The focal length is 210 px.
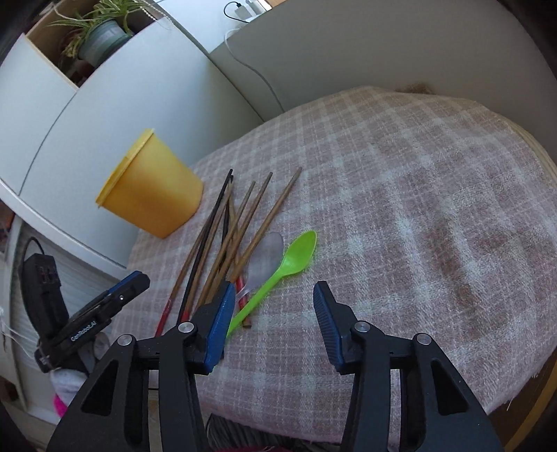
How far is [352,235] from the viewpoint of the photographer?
0.14 metres

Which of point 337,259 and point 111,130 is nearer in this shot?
point 337,259

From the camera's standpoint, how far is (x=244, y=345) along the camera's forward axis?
0.14 m

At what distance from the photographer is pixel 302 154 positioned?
219 mm

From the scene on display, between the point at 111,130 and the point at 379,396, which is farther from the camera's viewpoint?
the point at 111,130

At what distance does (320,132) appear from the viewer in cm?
22.2

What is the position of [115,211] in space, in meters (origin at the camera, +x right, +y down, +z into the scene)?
(-0.270, -0.032, 0.287)

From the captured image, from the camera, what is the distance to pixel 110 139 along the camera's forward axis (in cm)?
39.4

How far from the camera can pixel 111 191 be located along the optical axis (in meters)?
0.25

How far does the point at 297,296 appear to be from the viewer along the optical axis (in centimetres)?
14.2

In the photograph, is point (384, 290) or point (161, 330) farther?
point (161, 330)

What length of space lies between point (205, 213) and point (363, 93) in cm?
25.9

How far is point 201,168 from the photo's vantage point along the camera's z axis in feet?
1.22

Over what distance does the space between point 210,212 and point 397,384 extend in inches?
10.22

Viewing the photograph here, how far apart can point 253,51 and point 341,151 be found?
371mm

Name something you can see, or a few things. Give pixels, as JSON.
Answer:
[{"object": "white cabinet", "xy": [104, 115]}]

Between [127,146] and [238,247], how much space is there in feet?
1.59

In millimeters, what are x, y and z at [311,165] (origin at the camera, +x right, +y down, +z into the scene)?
(35, -64, 200)
